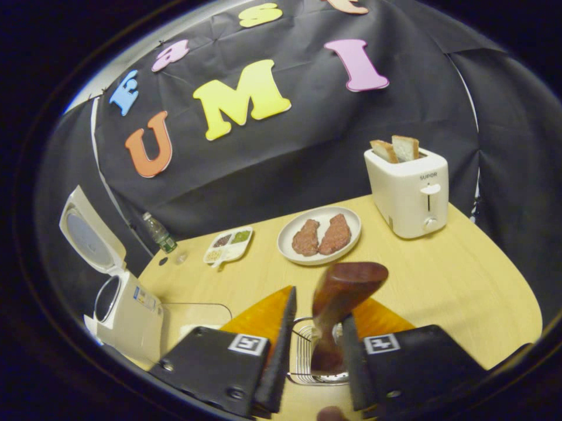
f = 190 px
From the camera, how far is the point at (440, 260)? Measure in centimeters. No need to be exact. Number only.
23
Seen from the camera, which is farther off, the point at (359, 333) or the point at (398, 174)?
point at (398, 174)
Does the point at (360, 202) lie farther from the camera than the point at (336, 328)?
yes
Measure the point at (219, 196) to the point at (398, 174), straight line. Measure in centimeters. No need to be exact. Number only.
68
